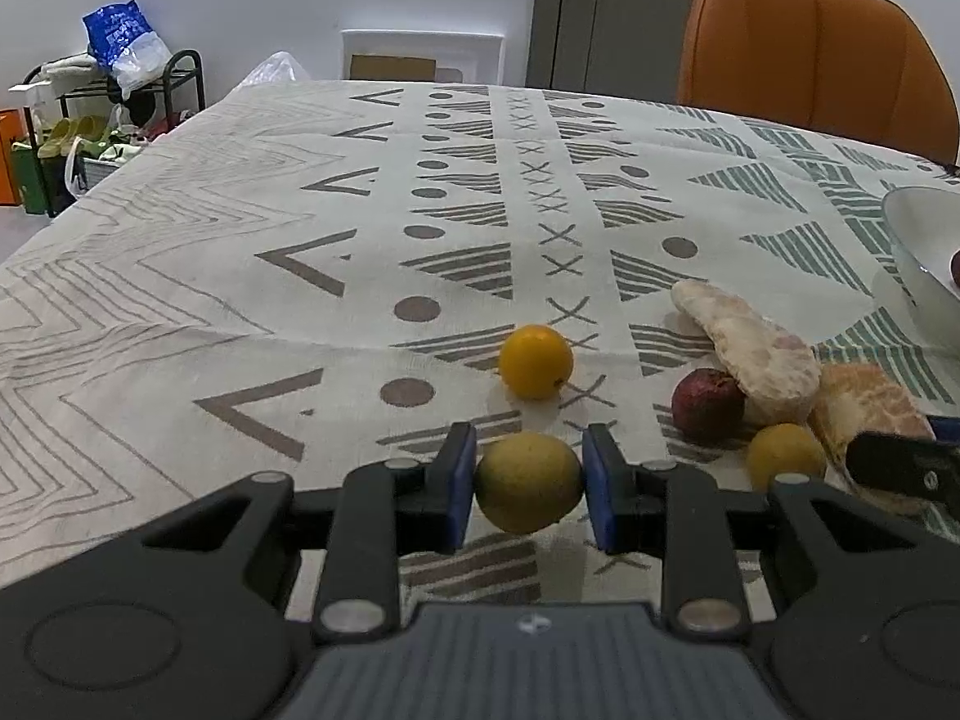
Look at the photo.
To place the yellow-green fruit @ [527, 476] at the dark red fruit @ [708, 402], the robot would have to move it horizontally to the right in the image.
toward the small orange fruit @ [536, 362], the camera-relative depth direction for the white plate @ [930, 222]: closer
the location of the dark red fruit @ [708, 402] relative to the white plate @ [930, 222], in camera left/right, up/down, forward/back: 7.7 inches to the left, 3.2 inches down and 5.3 inches back
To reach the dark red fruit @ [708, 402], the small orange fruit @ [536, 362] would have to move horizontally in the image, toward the right.
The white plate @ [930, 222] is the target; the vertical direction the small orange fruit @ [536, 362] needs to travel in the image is up.
